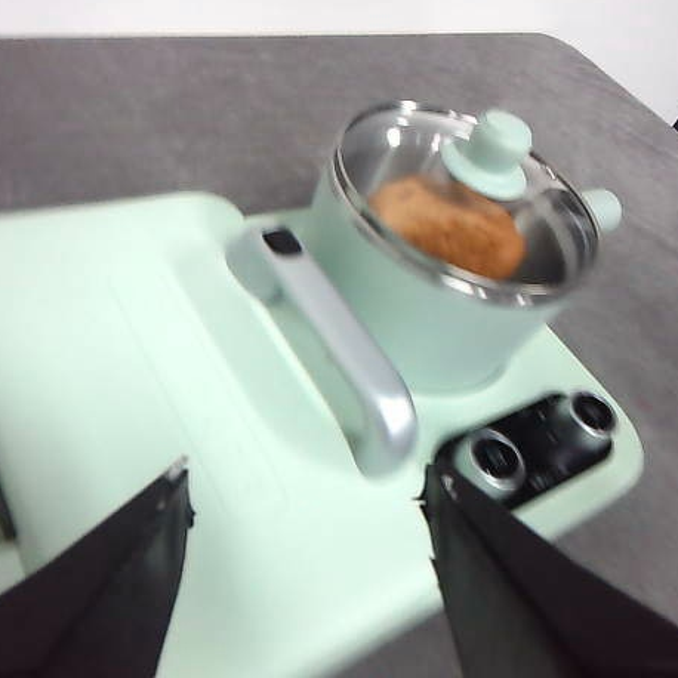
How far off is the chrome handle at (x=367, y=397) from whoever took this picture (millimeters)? Close to 284 mm.
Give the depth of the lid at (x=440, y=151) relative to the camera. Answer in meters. Depth: 0.360 m.
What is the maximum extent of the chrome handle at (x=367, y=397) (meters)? 0.133 m or so.
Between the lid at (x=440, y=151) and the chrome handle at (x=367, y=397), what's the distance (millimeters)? Somewhere around 151 mm.
